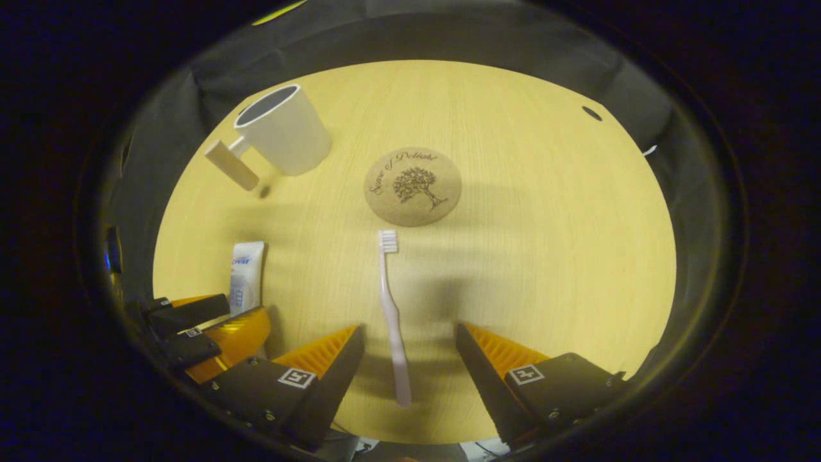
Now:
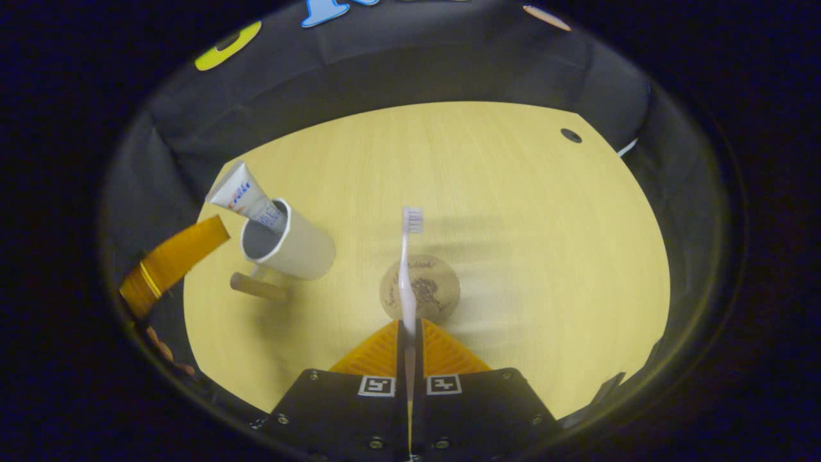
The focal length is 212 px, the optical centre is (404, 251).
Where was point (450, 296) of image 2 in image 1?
[449, 191]
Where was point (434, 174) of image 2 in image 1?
[448, 103]
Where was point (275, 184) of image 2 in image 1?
hidden
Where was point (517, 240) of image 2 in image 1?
[526, 164]
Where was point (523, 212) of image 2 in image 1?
[534, 145]
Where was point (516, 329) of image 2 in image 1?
[521, 251]
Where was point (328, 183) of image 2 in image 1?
[341, 102]
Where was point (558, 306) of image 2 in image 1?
[571, 239]
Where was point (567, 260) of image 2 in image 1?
[579, 196]
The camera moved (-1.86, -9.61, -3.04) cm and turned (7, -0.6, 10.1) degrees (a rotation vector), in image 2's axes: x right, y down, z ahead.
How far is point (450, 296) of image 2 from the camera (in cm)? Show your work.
In image 1: (449, 191)
Lens distortion: too large to triangulate
Estimated depth ≈ 22.1 cm
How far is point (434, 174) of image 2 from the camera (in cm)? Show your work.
In image 1: (448, 103)
Lens distortion: too large to triangulate
Estimated depth ≈ 29.9 cm
